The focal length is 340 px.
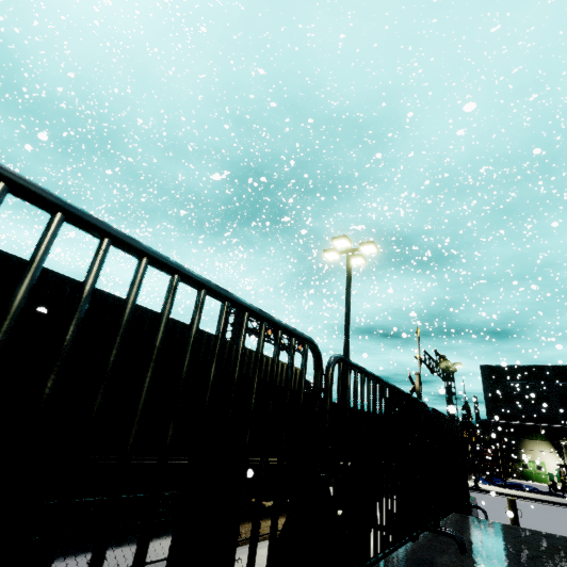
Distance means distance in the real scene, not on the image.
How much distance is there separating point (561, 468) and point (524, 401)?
14247 millimetres

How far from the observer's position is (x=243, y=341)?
103cm

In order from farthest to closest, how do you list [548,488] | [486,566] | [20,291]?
[548,488], [486,566], [20,291]

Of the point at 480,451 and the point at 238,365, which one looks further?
the point at 480,451

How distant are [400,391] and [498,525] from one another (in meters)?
2.81

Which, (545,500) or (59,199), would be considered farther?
(545,500)

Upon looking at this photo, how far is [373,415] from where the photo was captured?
6.20 ft

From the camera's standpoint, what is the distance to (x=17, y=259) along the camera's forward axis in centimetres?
543

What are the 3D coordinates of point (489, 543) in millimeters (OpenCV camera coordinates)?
(1728, 2164, 2991)

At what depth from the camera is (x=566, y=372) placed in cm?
4838

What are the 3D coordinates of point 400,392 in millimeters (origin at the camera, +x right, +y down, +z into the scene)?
(778, 722, 2320)

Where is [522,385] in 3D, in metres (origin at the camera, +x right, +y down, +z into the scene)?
(34.91, 14.71, 50.64)

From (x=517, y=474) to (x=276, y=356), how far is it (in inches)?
2417

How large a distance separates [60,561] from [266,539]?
4.33 meters

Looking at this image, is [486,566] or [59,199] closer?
[59,199]

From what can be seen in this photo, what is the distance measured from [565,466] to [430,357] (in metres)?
21.8

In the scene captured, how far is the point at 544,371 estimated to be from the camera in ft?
163

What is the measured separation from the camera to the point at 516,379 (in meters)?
51.2

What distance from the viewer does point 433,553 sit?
248 cm

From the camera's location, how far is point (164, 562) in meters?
6.03

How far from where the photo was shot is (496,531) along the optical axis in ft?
11.5

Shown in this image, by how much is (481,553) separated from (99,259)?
3.36m

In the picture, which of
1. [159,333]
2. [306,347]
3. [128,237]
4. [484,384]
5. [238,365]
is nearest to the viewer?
[128,237]
